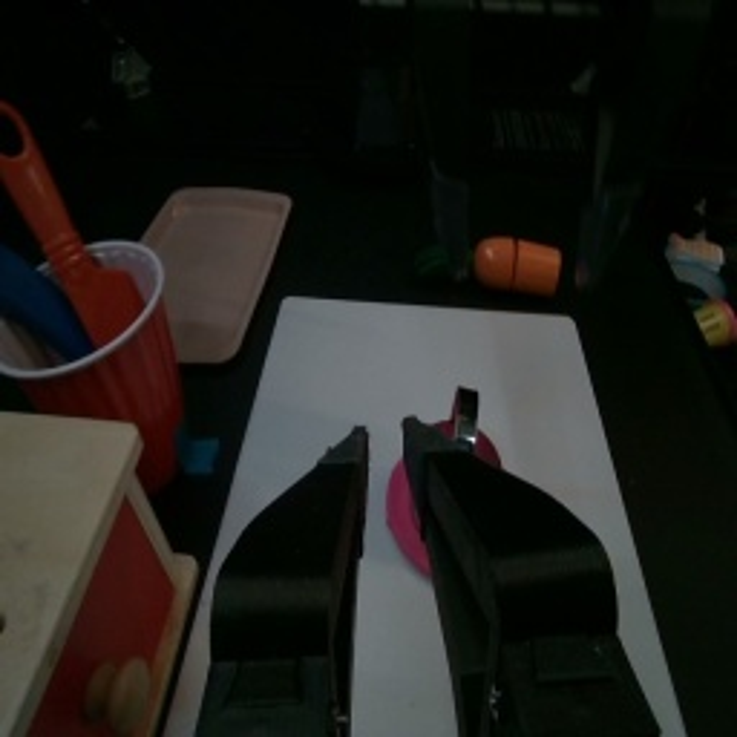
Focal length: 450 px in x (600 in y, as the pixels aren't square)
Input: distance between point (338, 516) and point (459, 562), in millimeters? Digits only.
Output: 26
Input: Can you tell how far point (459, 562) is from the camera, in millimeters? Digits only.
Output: 92
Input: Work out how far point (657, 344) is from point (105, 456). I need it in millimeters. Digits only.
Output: 380
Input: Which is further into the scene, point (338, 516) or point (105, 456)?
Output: point (105, 456)
